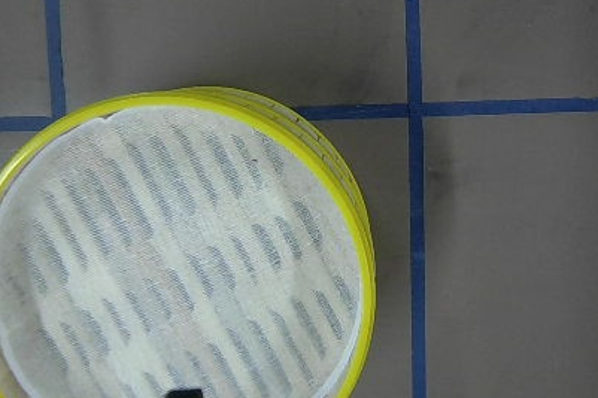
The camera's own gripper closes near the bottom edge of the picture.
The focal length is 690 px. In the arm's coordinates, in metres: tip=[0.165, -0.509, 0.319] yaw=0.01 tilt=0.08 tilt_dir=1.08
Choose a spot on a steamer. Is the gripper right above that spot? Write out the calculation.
Steamer: pixel (172, 288)
Spot straight below the gripper: (368, 235)
Gap right in the picture ≈ -0.116 m
Gap up in the picture ≈ -0.035 m
Picture right, in the arm's axes = (cos(yaw), sin(yaw)) = (cos(0.01), sin(0.01)) = (1.000, 0.010)
Picture up, in the arm's axes = (-sin(yaw), cos(yaw)) = (-0.010, 1.000)
Move = gap right × picture right + gap up × picture up = -0.116 × (1.000, 0.010) + (-0.035) × (-0.010, 1.000) = (-0.116, -0.036) m
Goal = tip + move = (0.165, -0.509) + (-0.116, -0.036) = (0.049, -0.545) m
Distance to move = √((-0.116)² + (-0.036)²) = 0.121 m
Lined up (within 0.02 m)? 0.121 ≥ 0.02, so no
